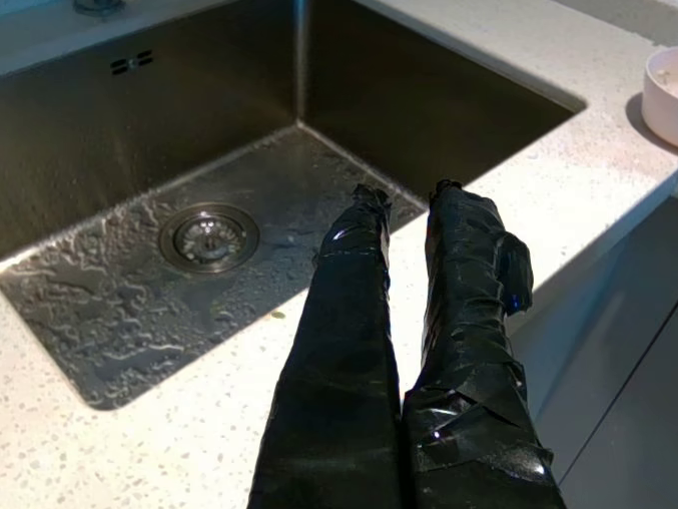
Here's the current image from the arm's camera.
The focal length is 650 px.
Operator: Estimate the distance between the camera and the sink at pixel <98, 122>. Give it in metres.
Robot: 0.695 meters
